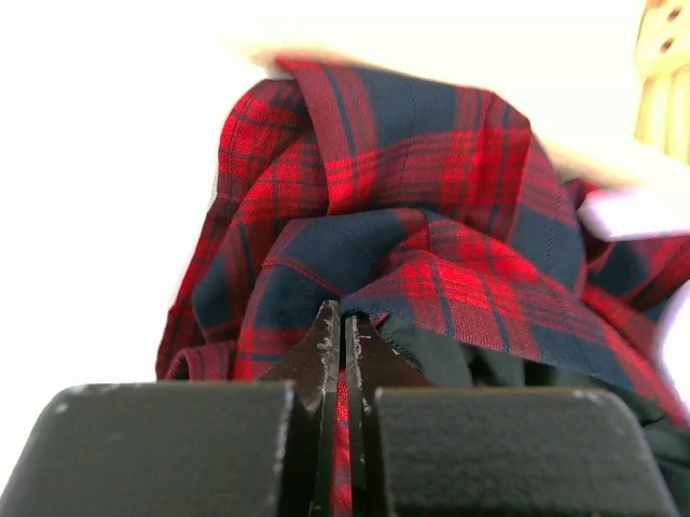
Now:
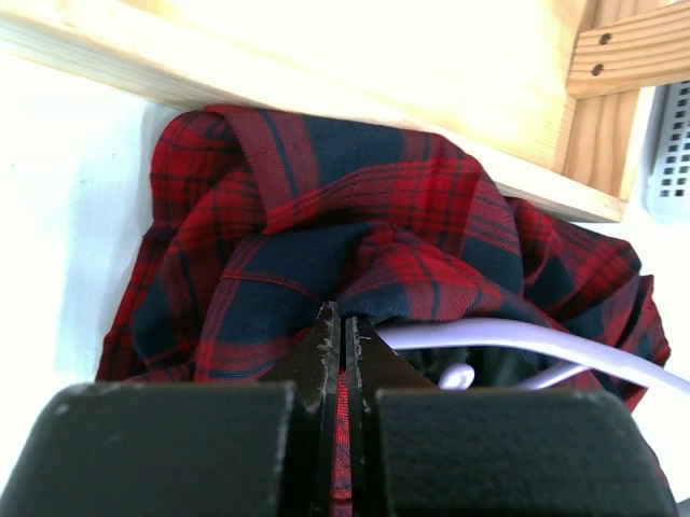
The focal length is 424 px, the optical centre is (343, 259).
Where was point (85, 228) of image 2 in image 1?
[159, 198]
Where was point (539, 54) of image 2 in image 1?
[598, 35]
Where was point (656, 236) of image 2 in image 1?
out of view
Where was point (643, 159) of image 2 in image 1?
out of view
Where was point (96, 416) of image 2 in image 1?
on the gripper
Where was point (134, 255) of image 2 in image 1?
[201, 225]
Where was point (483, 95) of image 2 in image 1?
[540, 77]
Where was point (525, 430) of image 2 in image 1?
on the gripper
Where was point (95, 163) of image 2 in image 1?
[170, 137]
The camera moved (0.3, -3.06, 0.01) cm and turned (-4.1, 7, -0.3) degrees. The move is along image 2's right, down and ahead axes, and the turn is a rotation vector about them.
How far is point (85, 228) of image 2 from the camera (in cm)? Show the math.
In image 1: (159, 198)
Lens distortion: small
Without the rotation = (159, 198) rotated by (4.1, -7, 0.3) degrees = (91, 160)
Parallax in y = 160 - 228 = -68 px
Pixels from centre = 160 - 259 = -99 px
Depth = (focal length * move down - pixels from centre * move ahead) / parallax = (424 * (-3.06) - (-99) * 0.01) / (-68) = (-1297.44 - (-0.99)) / (-68) = -1296.45 / (-68) = 19.1 cm
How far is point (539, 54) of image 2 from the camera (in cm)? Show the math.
In image 1: (598, 35)
Lens distortion: small
Without the rotation = (598, 35) rotated by (4.1, -7, 0.3) degrees = (542, 12)
Parallax in y = 12 - 54 = -42 px
Pixels from centre = 12 - 259 = -247 px
Depth = (focal length * move down - pixels from centre * move ahead) / parallax = (424 * (-3.06) - (-247) * 0.01) / (-42) = (-1297.44 - (-2.47)) / (-42) = -1294.97 / (-42) = 30.8 cm
